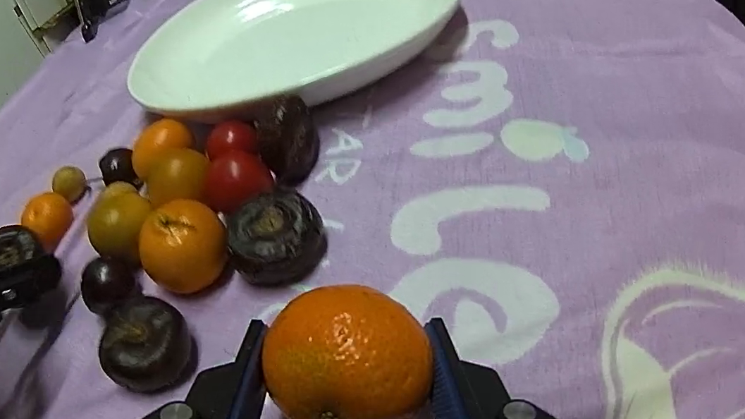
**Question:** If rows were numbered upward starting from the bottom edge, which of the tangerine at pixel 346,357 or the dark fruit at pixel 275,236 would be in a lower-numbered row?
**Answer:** the tangerine

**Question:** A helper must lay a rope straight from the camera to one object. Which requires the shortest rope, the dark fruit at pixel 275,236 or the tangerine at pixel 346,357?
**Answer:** the tangerine

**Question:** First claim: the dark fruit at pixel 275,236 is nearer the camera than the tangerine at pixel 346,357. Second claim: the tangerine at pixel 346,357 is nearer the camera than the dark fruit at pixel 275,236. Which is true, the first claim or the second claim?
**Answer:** the second claim

